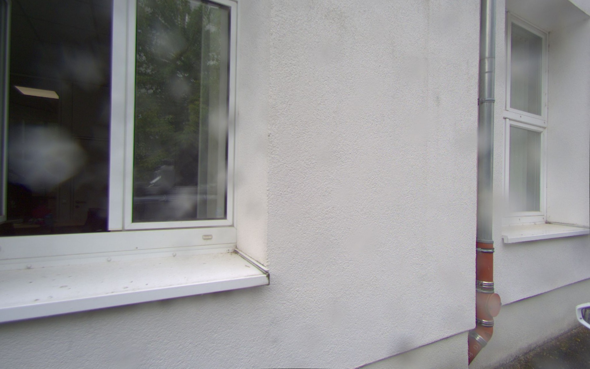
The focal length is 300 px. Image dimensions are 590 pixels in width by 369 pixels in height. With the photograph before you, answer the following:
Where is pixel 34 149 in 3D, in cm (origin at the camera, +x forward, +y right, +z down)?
(705, -613, -83)

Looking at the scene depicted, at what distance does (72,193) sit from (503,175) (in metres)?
6.61

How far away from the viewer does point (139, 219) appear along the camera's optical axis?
18.6 feet

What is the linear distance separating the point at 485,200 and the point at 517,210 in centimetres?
177

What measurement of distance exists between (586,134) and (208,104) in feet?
13.5

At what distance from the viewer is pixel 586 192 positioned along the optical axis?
342 centimetres

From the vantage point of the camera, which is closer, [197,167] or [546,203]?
[197,167]

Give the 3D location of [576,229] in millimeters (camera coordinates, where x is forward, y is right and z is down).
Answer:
(3253, 3008, 442)

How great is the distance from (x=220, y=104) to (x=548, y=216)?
13.3ft

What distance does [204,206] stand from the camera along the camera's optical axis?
2.11m

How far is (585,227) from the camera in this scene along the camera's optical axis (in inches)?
133

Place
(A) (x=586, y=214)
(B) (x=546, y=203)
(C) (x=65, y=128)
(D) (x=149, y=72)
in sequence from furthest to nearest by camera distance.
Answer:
1. (C) (x=65, y=128)
2. (B) (x=546, y=203)
3. (A) (x=586, y=214)
4. (D) (x=149, y=72)

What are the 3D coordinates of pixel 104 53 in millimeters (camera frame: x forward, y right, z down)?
(1365, -872, -579)

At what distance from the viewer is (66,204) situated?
5106mm

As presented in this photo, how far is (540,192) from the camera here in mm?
3728

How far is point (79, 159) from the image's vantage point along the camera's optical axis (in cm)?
521

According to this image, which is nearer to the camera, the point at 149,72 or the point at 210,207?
the point at 149,72

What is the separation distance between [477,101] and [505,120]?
1.45 m

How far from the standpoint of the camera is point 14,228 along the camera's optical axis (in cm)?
349

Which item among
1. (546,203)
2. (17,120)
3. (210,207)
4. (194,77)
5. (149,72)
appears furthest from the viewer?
(17,120)

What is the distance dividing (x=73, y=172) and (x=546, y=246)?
6685 millimetres

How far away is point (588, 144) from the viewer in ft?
11.3
